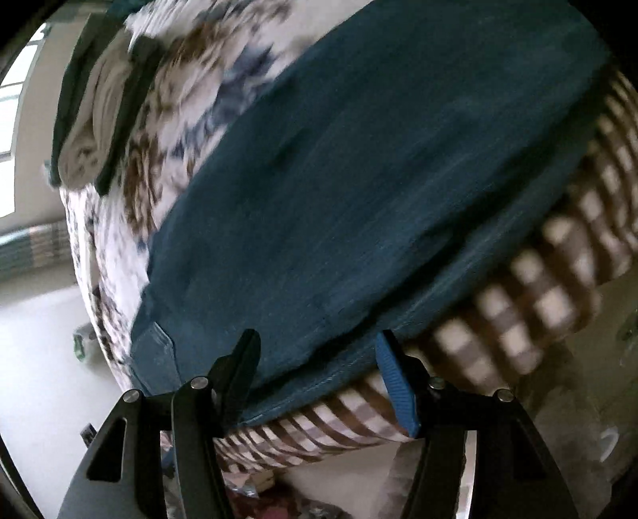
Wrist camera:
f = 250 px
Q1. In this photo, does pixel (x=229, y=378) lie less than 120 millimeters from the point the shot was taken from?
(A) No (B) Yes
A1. B

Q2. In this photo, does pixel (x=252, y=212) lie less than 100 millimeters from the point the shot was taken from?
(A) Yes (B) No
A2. B

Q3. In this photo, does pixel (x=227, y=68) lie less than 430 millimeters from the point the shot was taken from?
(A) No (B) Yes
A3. B

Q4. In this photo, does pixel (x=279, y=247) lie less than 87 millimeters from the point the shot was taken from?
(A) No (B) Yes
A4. A

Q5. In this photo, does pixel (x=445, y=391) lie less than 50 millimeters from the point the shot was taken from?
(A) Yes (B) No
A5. B

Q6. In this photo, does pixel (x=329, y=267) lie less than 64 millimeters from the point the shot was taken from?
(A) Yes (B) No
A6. B

